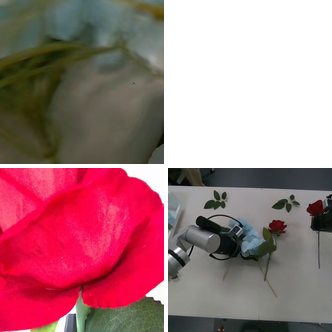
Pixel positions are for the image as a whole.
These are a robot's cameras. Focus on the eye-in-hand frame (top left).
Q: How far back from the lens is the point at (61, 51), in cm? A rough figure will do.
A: approx. 11 cm
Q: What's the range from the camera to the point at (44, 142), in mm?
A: approx. 103 mm
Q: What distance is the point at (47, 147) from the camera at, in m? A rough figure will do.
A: approx. 0.10 m
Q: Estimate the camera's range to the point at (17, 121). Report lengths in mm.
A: approx. 102 mm
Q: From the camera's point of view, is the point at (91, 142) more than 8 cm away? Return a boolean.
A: true
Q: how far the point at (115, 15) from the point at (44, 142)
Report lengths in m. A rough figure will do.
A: approx. 0.09 m
